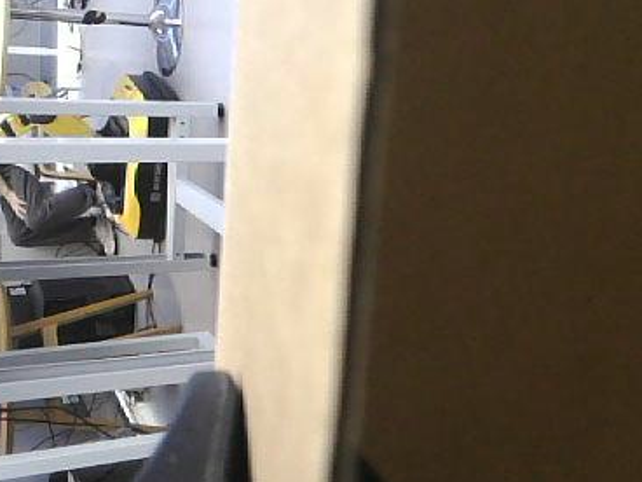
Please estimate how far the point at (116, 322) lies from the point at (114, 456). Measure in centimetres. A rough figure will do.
173 centimetres
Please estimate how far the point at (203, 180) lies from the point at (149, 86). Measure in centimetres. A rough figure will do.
64 centimetres
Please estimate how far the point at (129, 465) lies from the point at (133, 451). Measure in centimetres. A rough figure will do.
21 centimetres
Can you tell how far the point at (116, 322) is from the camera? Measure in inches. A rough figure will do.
150 inches
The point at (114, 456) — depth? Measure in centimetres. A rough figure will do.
214 centimetres
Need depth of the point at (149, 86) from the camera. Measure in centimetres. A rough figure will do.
349 centimetres
